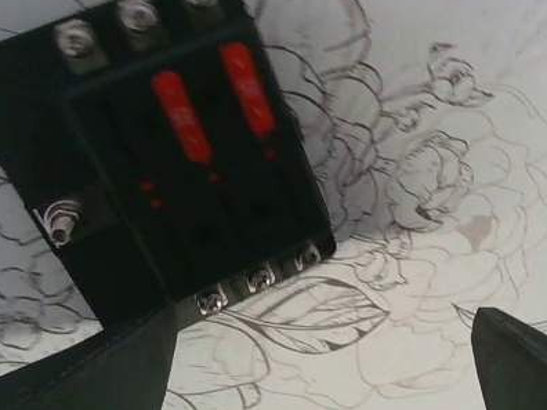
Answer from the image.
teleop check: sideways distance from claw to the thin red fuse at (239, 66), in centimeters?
1.6 centimeters to the left.
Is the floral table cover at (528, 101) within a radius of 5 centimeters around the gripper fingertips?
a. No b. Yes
a
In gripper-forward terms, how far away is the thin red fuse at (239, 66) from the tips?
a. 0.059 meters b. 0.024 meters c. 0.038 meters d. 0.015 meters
c
